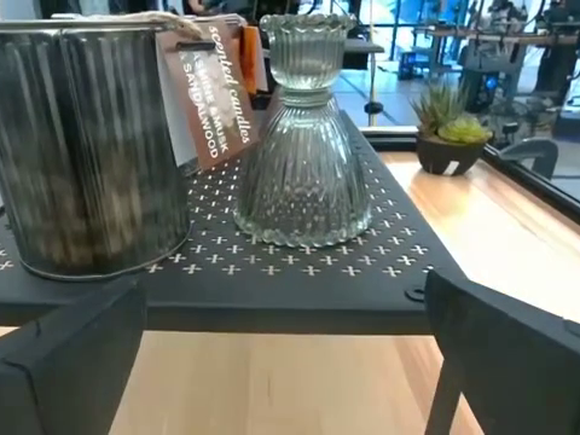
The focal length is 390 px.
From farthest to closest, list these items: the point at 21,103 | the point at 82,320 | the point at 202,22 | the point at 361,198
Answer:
the point at 361,198 > the point at 202,22 > the point at 21,103 > the point at 82,320

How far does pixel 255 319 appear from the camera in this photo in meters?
0.14

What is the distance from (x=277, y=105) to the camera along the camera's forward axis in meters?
0.18

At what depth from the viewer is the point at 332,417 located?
10.02 inches

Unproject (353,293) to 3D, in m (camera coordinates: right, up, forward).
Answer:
(0.023, -0.028, 0.148)

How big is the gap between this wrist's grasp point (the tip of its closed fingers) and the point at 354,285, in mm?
49

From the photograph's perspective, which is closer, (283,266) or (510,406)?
(510,406)

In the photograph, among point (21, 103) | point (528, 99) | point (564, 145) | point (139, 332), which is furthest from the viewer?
point (528, 99)

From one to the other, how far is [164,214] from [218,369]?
168mm

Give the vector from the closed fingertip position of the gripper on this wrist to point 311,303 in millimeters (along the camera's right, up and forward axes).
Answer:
(7, -12, 31)

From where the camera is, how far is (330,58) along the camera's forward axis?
160 mm

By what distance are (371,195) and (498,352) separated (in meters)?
0.15

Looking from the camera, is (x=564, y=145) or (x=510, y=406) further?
(x=564, y=145)

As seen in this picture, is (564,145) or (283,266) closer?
(283,266)

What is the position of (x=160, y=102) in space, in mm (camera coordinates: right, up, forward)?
(-47, 42, 138)

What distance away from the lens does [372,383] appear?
28.0 cm

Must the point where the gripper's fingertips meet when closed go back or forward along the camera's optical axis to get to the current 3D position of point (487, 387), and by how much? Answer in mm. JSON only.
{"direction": "back", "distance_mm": 22}

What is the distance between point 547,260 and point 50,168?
469mm

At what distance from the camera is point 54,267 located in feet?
0.48

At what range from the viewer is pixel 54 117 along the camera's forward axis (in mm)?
121

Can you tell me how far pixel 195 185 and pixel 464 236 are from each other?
0.35 m

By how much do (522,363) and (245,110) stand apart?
5.14 inches

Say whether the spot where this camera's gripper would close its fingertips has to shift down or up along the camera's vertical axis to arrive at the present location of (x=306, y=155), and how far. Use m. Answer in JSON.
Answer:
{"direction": "up", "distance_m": 0.046}

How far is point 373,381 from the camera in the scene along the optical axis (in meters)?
0.28

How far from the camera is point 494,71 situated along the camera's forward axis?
4721 millimetres

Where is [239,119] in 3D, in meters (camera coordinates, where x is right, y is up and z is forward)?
(-0.021, 0.041, 0.162)

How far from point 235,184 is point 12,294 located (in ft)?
0.43
